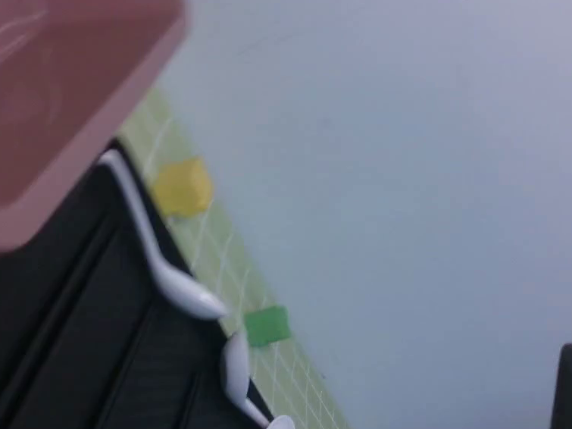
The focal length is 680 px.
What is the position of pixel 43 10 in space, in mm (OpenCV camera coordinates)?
(-149, -126, 450)

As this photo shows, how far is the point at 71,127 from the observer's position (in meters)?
0.311

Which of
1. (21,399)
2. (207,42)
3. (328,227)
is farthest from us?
(328,227)

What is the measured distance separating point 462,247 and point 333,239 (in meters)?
0.143

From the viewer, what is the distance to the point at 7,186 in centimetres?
26.2

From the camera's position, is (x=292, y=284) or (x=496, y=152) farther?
(x=292, y=284)

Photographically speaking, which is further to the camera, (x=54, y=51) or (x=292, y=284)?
(x=292, y=284)

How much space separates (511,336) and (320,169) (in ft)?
1.096

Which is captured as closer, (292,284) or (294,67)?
(294,67)

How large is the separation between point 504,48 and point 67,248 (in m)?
0.407

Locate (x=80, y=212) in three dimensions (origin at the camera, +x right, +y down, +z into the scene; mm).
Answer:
(-124, -1, 438)

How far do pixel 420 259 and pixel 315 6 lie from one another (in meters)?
0.308

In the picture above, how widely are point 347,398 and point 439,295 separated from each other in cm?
22.1

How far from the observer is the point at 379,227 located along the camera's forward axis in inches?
29.05

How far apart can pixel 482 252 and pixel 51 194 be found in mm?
567

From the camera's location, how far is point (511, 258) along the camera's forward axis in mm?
743

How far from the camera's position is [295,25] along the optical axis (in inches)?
23.93

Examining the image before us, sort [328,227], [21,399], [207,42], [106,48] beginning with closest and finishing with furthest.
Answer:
[21,399]
[106,48]
[207,42]
[328,227]

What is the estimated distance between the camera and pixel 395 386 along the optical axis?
89.2 centimetres

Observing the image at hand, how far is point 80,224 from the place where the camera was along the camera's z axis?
1.430 feet

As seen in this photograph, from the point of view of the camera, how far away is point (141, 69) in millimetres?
375

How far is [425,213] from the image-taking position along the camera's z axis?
71.9cm

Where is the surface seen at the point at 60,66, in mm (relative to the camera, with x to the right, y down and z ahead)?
(-123, -82, 400)
